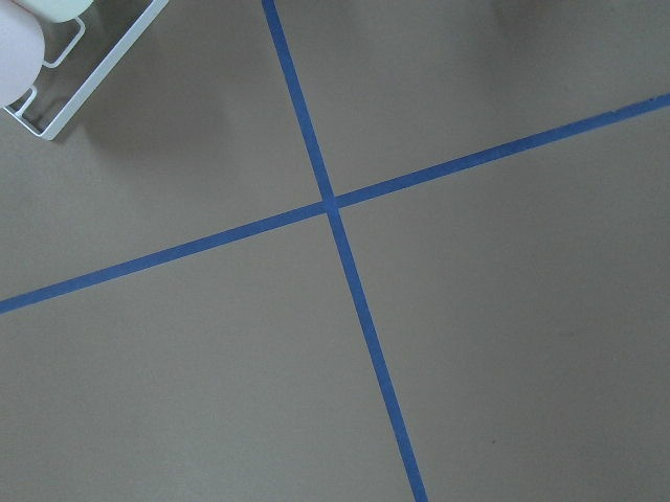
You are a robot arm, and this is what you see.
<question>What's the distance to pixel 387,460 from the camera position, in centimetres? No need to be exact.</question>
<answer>39 centimetres.</answer>
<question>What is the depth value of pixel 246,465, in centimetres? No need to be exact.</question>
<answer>39 centimetres.</answer>
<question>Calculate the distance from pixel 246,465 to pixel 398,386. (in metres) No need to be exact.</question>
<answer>0.14 metres.</answer>
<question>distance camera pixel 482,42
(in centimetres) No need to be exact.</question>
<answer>38 centimetres.</answer>
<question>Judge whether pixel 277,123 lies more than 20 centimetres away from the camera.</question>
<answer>Yep.</answer>
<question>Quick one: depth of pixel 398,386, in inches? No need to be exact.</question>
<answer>15 inches.</answer>
